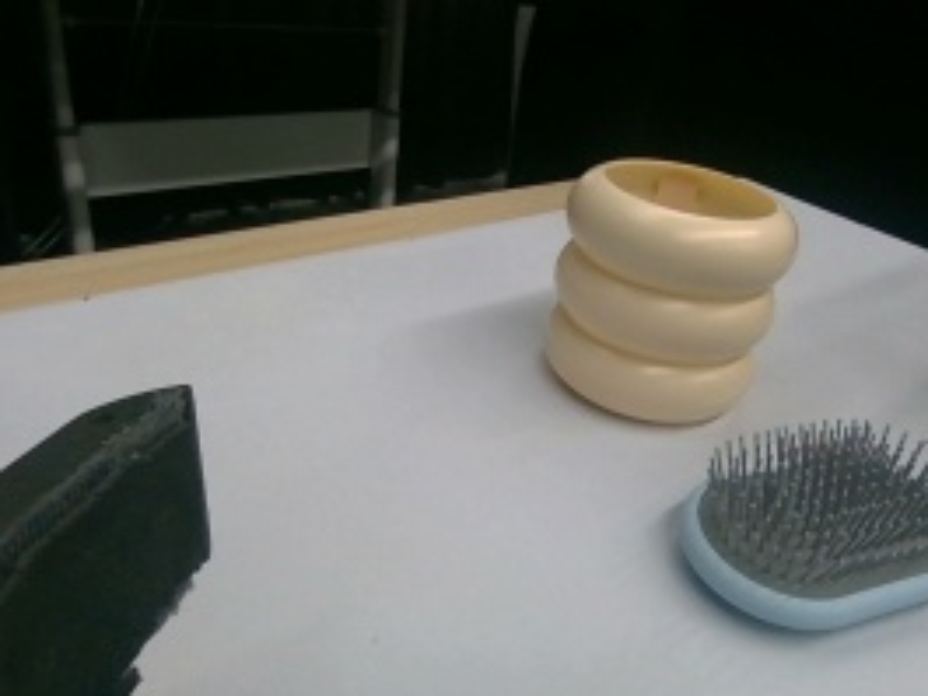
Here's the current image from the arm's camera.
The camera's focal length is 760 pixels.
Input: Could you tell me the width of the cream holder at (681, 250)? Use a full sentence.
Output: The span of the cream holder at (681, 250) from edge to edge is 9.5 centimeters.
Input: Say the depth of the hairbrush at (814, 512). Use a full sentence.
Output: Judging by eye, the hairbrush at (814, 512) is 27.1 centimeters from the camera.
